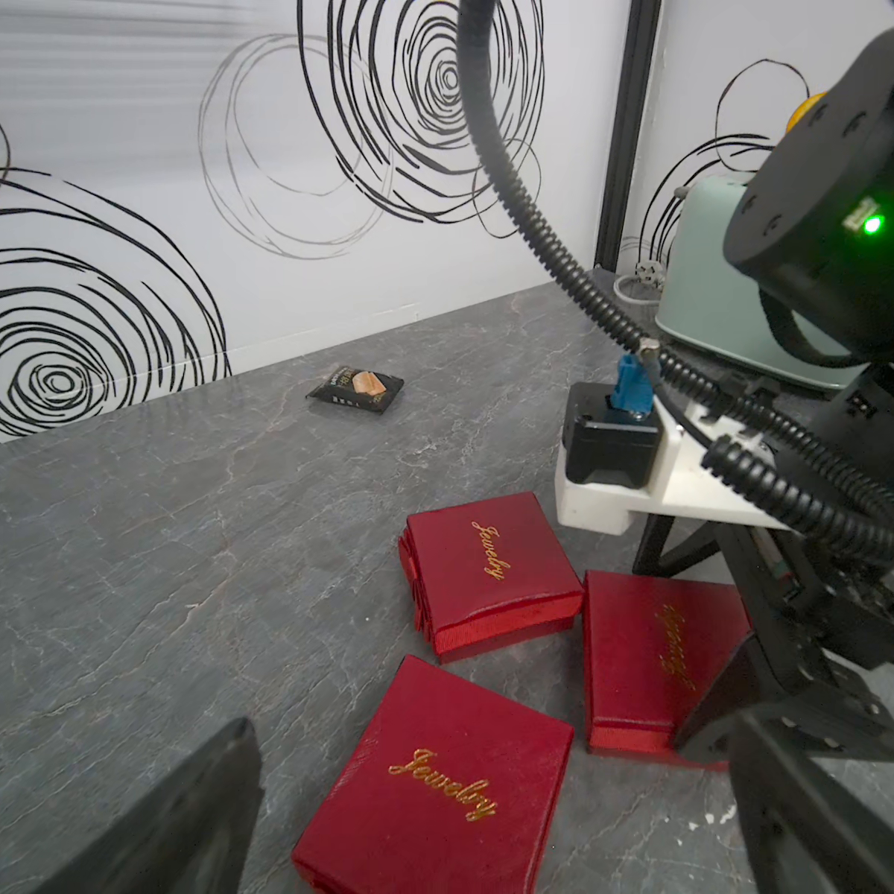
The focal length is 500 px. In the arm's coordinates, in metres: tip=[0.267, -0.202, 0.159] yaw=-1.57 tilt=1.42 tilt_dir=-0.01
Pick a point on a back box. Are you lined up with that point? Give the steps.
Back box: at (492, 574)
Spot straight below the gripper: below the picture
Offset right in the picture ≈ 0.004 m
Offset up in the picture ≈ 0.144 m
Picture right, in the arm's axes = (cos(yaw), sin(yaw)) = (cos(-1.57), sin(-1.57)) = (0.001, -1.000)
Picture up, in the arm's axes = (-sin(yaw), cos(yaw)) = (1.000, 0.001)
Move = offset right * picture right + offset up * picture up = 0.004 * (0.001, -1.000) + 0.144 * (1.000, 0.001) = (0.144, -0.004) m
Goal = tip + move = (0.267, -0.202) + (0.144, -0.004) = (0.411, -0.206) m
Length of the move = sqrt(0.144^2 + (-0.004)^2) = 0.144 m
Lined up (within 0.02 m)? 0.144 >= 0.02, so no
